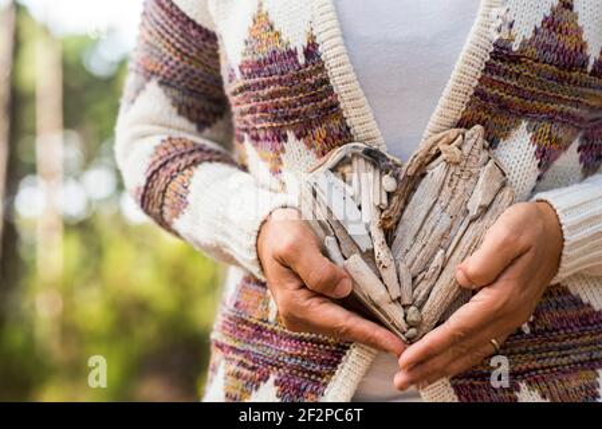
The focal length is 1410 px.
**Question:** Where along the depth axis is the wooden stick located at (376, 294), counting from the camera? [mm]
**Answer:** Measured from the camera, the wooden stick located at (376, 294) is 1108 mm away.

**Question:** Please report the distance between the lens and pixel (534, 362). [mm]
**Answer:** Measured from the camera, pixel (534, 362) is 1149 mm away.

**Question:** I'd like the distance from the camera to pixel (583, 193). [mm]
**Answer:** Relative to the camera, pixel (583, 193) sits at a depth of 1138 mm.

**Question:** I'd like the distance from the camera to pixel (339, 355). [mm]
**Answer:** Relative to the camera, pixel (339, 355) sits at a depth of 1166 mm.

